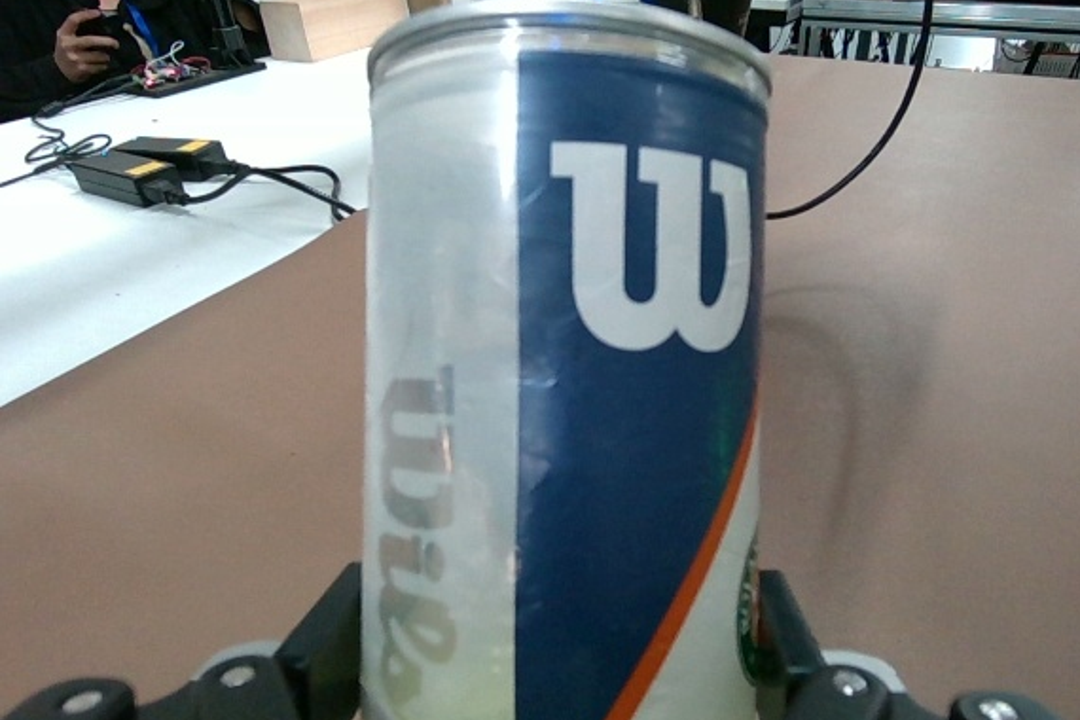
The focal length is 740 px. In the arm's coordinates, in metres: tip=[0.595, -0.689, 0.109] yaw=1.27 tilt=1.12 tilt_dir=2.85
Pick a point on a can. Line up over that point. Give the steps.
Can: at (565, 226)
Where the gripper would land: (566, 624)
Gap right in the picture ≈ 0.007 m
Gap up in the picture ≈ -0.012 m (measured parallel to the ground, though from here the point appears above the landing spot)
Picture right, in the arm's axes = (cos(yaw), sin(yaw)) = (cos(1.27), sin(1.27)) = (0.296, 0.955)
Picture up, in the arm's axes = (-sin(yaw), cos(yaw)) = (-0.955, 0.296)
Move = gap right × picture right + gap up × picture up = 0.007 × (0.296, 0.955) + (-0.012) × (-0.955, 0.296) = (0.014, 0.003) m
Target = tip + move = (0.595, -0.689) + (0.014, 0.003) = (0.609, -0.686) m
Length of the move = √(0.014² + 0.003²) = 0.014 m
Lined up before moving (within 0.02 m)? 0.014 < 0.02, so yes
